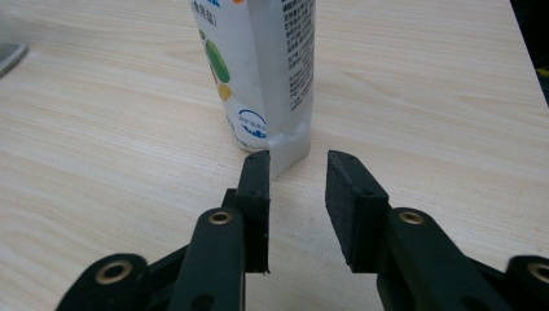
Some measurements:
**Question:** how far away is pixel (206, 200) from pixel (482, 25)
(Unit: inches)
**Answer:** 12.0

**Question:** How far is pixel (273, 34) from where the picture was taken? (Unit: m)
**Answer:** 0.099

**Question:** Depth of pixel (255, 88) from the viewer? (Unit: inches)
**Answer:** 4.6

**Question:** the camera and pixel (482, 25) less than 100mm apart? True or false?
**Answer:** false

